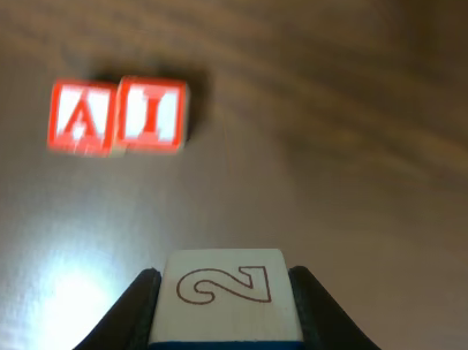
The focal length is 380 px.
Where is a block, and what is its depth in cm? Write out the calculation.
Pixel: (226, 321)
Endpoints: (156, 309), (295, 309)
Size in the image = 295 - 156 = 139 px
Actual size ≈ 2.8 cm
Distance = focal length · actual size / size in the image = 380 · 2.8 / 139 = 7.7 cm
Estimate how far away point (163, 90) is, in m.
0.169
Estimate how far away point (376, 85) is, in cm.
20.1
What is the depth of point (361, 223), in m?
0.204
